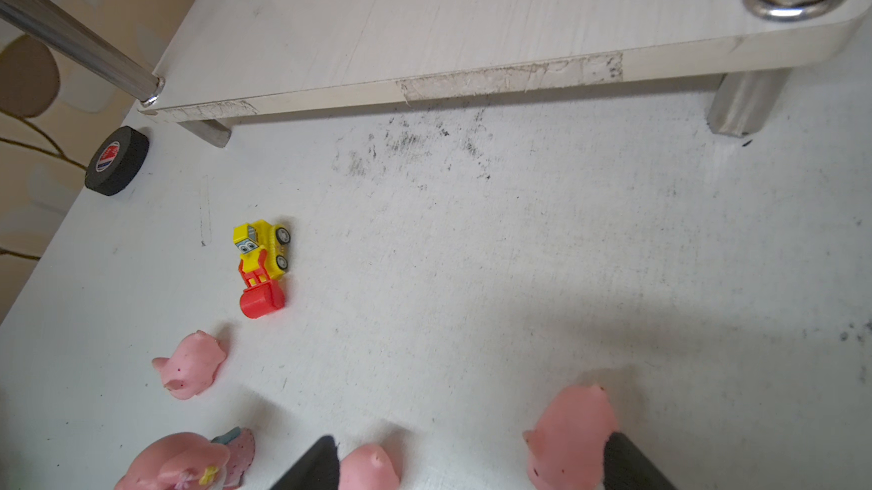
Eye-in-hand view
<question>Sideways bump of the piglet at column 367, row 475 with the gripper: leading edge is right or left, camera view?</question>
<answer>left</answer>
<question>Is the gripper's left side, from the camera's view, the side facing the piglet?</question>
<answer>yes</answer>
